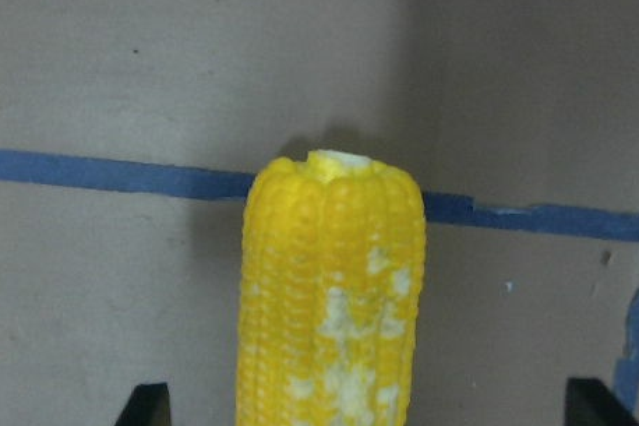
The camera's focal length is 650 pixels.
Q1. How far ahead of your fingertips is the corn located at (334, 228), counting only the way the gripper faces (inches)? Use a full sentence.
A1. For the fingertips to be even with the corn located at (334, 228), the arm must advance 0.2 in.

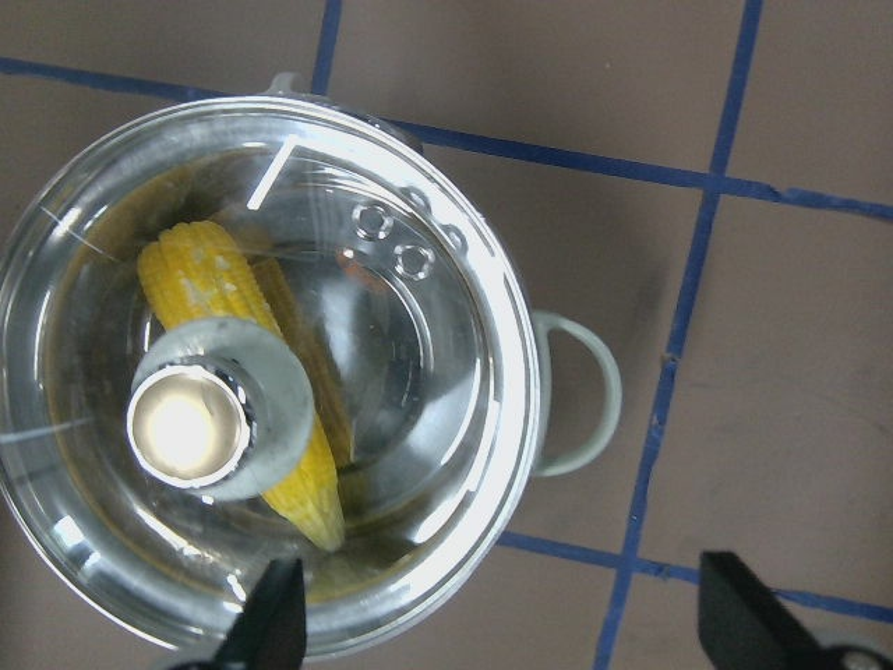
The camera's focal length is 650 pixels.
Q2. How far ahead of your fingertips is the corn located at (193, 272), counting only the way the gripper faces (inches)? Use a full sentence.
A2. For the fingertips to be even with the corn located at (193, 272), the arm must advance 6.4 in.

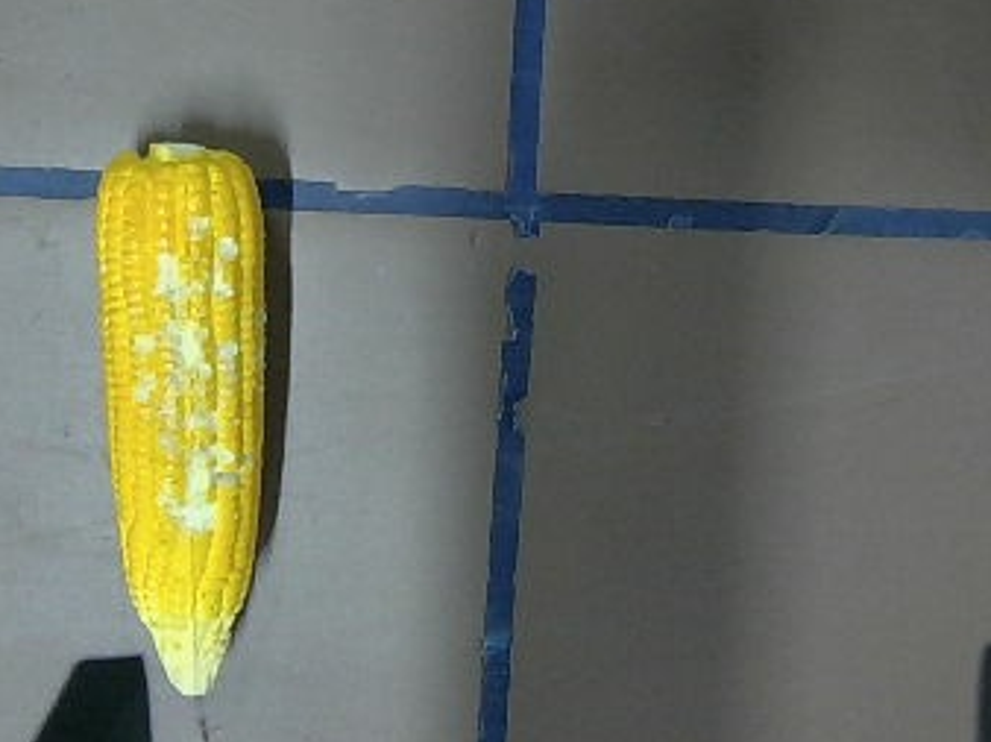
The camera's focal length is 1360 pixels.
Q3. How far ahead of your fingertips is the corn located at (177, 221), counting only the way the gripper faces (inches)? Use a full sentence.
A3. For the fingertips to be even with the corn located at (177, 221), the arm must advance 9.7 in.

